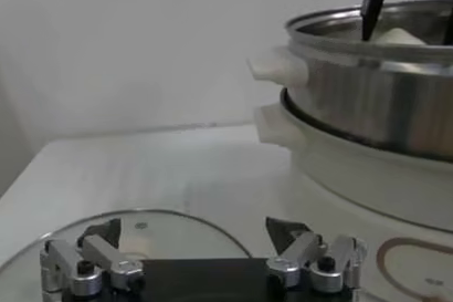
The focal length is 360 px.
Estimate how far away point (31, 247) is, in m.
0.425
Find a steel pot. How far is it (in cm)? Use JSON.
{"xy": [423, 101], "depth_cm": 22.5}
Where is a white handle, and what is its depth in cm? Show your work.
Pixel: (276, 68)
Endpoints: (249, 66), (306, 66)
Size in the image = 306 − 249 = 57 px
Real size ≈ 5.0 cm
Distance from the camera = focal length × real size ÷ size in the image = 360 × 5.0 ÷ 57 = 31.6 cm
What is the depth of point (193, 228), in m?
0.419
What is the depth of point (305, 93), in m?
0.310
